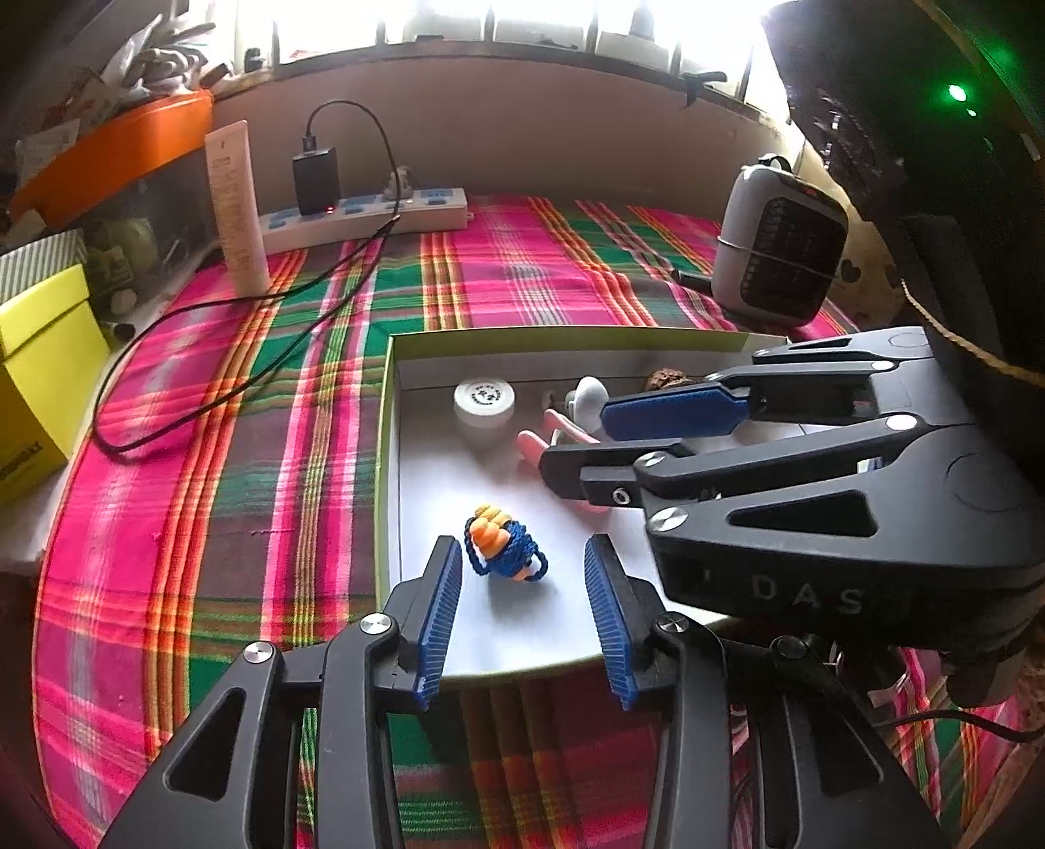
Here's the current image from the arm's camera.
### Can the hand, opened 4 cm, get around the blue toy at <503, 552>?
yes

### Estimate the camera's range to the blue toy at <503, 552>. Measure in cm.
13.1

